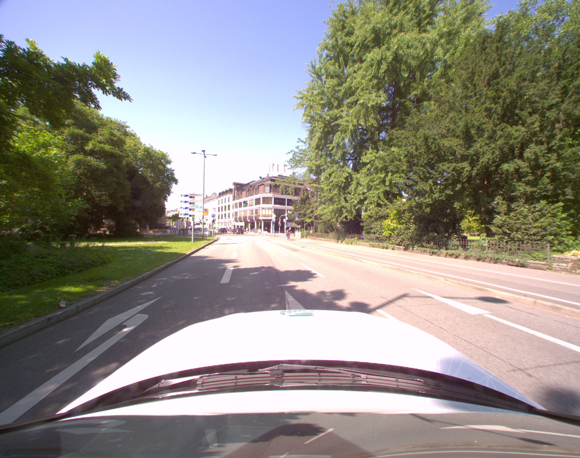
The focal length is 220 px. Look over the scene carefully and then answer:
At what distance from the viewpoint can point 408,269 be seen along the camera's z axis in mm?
8062

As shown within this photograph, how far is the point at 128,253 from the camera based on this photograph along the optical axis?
1119 cm

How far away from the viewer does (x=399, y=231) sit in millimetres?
14870

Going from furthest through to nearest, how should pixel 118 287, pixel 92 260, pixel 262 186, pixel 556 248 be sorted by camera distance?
pixel 262 186 → pixel 556 248 → pixel 92 260 → pixel 118 287

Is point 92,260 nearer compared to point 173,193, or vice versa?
point 92,260

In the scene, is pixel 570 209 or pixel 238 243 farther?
pixel 238 243

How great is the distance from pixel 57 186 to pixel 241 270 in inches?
228

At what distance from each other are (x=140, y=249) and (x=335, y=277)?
12436 millimetres

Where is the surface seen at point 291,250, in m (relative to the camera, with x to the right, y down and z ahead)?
(-0.17, 1.70, 16.42)

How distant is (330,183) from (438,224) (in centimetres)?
1067

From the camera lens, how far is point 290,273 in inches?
298

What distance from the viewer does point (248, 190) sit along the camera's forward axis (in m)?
72.2

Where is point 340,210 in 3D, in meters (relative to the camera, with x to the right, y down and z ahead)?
(4.83, -1.71, 22.63)

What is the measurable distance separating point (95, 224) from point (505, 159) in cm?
3387

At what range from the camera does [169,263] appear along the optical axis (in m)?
9.51

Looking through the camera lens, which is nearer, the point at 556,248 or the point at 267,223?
the point at 556,248

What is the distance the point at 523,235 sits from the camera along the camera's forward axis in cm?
869

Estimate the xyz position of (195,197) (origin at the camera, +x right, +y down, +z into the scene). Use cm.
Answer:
(-960, -289, 2123)

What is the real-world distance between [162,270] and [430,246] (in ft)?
45.4

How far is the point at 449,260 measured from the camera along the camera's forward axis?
33.2 feet

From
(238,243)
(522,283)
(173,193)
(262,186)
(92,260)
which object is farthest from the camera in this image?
(262,186)

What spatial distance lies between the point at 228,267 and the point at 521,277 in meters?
9.92

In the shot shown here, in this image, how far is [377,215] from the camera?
17.0 metres
